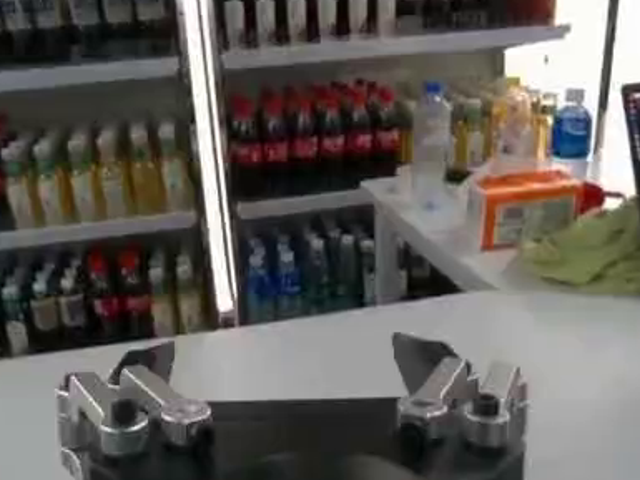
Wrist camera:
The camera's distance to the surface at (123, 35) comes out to 123 cm.
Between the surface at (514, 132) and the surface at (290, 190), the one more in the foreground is the surface at (514, 132).
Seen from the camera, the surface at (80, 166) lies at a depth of 125 cm.
